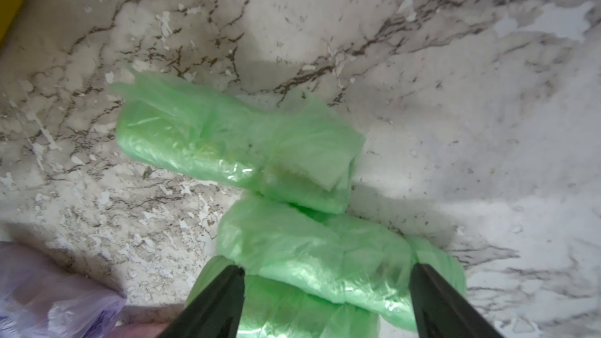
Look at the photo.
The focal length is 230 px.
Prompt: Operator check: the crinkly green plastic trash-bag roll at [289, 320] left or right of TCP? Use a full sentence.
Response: In the photo, the crinkly green plastic trash-bag roll at [289, 320] is found to the left of the gripper.

